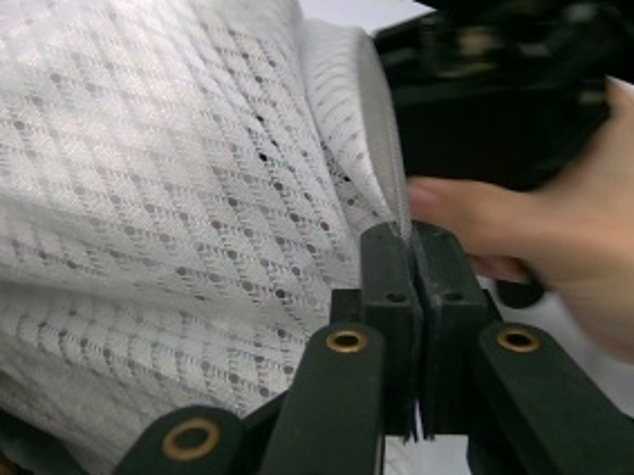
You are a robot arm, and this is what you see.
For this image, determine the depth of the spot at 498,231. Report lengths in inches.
approx. 5.0 in
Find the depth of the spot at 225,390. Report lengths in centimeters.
approx. 11.1 cm
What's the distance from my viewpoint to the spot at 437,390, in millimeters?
approx. 74 mm
